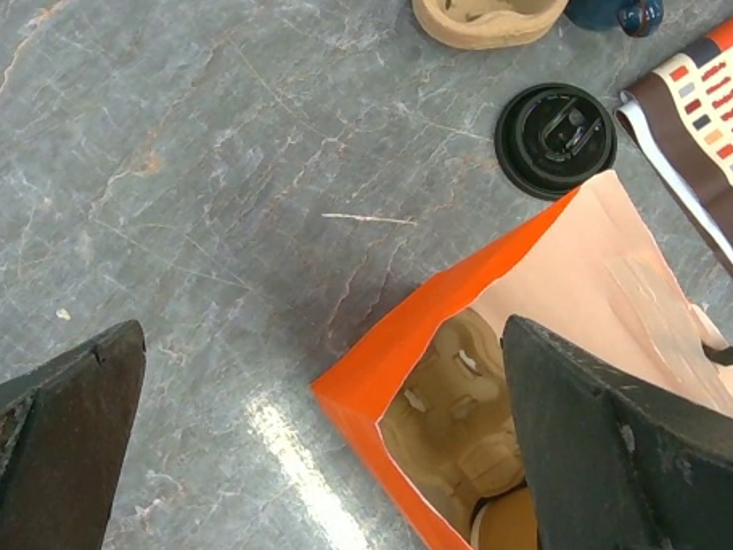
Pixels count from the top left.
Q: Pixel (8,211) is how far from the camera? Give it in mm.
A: 449
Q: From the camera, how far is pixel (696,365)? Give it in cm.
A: 20.0
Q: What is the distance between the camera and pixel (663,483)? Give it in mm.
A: 82
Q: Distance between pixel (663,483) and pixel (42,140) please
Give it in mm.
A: 484
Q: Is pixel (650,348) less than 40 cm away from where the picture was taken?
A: Yes.
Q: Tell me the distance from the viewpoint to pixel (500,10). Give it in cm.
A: 46.6
